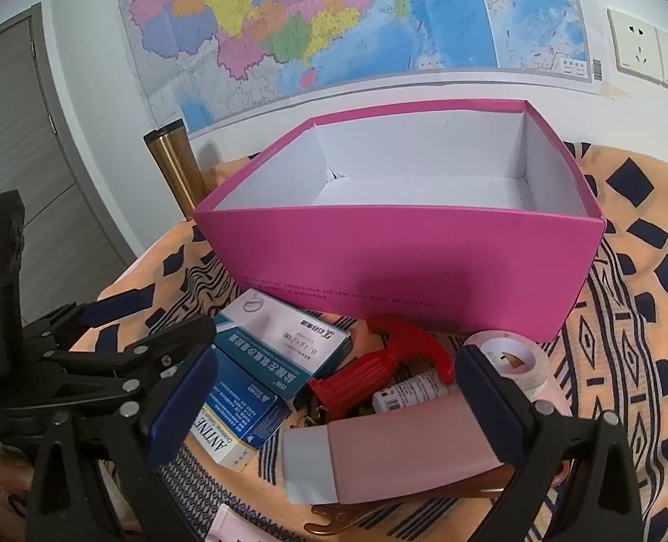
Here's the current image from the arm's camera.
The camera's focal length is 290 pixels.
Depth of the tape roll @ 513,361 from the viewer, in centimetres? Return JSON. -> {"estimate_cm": 15.1}
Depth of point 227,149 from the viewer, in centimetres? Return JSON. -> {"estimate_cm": 53.9}
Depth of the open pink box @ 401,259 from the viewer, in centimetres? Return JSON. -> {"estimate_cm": 15.8}
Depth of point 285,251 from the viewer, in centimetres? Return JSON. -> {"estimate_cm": 19.8}
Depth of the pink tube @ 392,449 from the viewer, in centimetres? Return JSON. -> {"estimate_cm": 11.1}
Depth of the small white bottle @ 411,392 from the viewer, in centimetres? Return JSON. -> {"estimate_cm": 14.7}
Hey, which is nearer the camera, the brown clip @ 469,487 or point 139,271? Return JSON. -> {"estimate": "brown clip @ 469,487"}
